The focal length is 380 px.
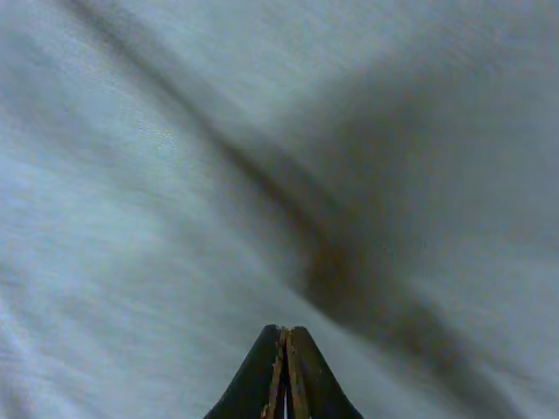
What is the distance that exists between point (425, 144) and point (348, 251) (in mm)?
43

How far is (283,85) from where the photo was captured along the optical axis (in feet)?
0.413

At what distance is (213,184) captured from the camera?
0.136m

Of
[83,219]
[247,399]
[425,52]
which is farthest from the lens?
[83,219]

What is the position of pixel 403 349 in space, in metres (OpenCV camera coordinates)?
(0.043, 0.048, 0.129)

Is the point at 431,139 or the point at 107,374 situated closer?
the point at 431,139

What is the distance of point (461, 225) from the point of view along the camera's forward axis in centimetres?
11.9

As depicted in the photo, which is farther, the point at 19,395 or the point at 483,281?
the point at 19,395

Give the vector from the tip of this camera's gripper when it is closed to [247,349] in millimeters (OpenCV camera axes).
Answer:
(-13, 18, 47)

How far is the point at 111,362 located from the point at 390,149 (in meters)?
0.138

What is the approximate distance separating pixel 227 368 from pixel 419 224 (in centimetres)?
8.9

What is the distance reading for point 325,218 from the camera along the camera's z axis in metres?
0.129

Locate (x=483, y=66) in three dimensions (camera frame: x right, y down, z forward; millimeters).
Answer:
(62, -43, 112)

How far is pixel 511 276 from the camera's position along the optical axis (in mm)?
118

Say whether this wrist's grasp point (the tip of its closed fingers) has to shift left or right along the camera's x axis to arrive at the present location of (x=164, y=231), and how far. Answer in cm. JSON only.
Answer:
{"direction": "left", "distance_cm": 4.4}

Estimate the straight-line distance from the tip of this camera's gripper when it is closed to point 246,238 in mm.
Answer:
49

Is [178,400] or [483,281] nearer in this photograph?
[483,281]

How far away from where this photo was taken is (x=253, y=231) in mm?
135

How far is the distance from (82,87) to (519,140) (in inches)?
6.00

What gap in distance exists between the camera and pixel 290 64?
125 mm

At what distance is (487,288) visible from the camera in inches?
4.73

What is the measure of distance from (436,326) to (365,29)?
100mm

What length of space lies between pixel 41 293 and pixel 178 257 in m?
0.067

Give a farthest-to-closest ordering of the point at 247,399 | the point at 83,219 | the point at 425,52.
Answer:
the point at 83,219 → the point at 425,52 → the point at 247,399

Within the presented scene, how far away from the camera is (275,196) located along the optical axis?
0.431ft

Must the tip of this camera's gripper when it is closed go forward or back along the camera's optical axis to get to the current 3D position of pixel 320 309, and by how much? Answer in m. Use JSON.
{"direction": "forward", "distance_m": 0.038}

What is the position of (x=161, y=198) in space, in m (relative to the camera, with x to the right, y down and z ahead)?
(-0.044, -0.004, 0.141)
